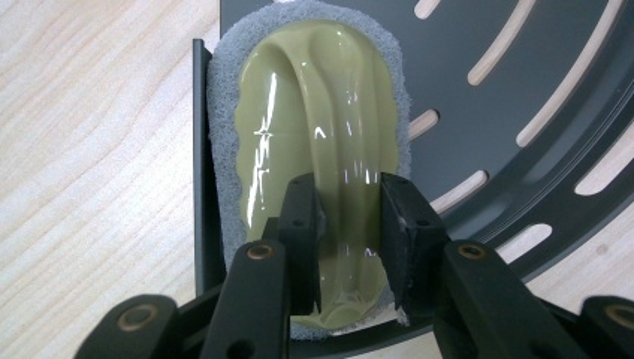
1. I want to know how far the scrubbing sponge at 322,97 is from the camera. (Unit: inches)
3.6
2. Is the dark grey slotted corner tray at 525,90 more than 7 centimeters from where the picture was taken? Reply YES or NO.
YES
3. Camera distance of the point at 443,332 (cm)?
7.5
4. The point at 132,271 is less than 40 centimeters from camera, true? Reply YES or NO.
YES
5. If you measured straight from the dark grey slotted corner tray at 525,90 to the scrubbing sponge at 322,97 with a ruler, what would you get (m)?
0.123
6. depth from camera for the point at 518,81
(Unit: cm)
15.8
